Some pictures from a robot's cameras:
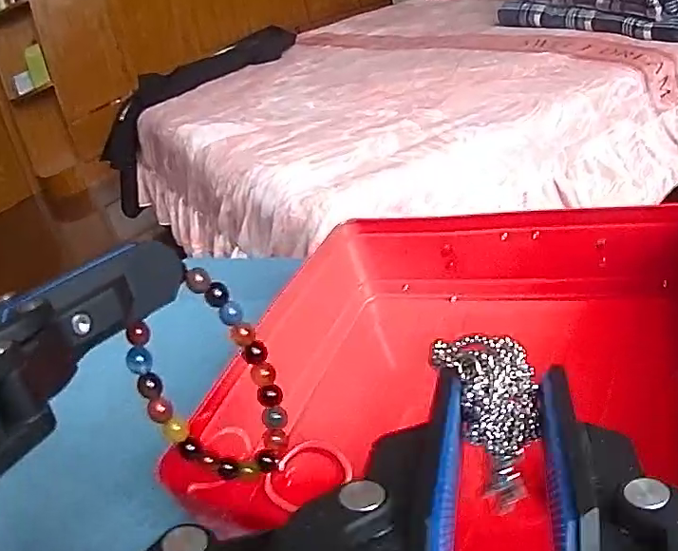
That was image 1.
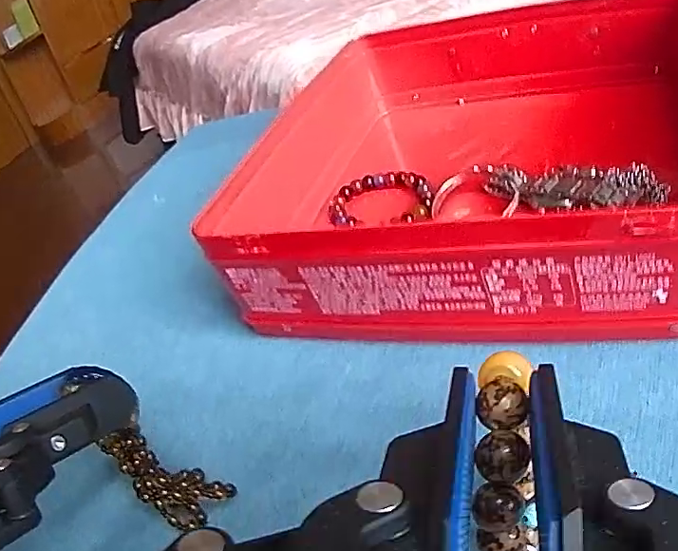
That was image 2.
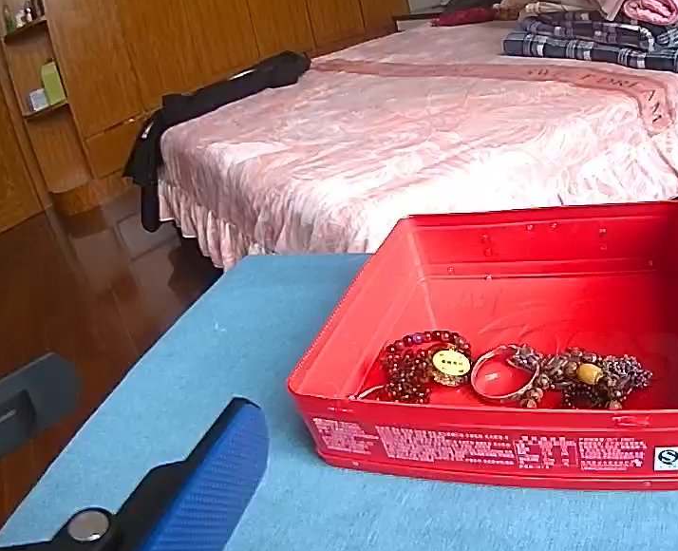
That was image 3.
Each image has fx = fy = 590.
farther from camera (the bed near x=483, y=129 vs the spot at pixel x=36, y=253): the spot at pixel x=36, y=253
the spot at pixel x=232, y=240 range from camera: 133.8 cm
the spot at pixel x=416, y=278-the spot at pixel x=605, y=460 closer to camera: the spot at pixel x=605, y=460
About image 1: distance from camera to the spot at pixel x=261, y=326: 32.8 cm
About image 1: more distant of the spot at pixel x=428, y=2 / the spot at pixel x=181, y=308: the spot at pixel x=428, y=2
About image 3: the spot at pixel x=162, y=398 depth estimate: 50.4 cm
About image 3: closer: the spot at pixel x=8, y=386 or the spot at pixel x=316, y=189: the spot at pixel x=8, y=386
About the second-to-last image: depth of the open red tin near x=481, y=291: 21.9 cm
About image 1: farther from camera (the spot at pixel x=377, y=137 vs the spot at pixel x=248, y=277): the spot at pixel x=377, y=137
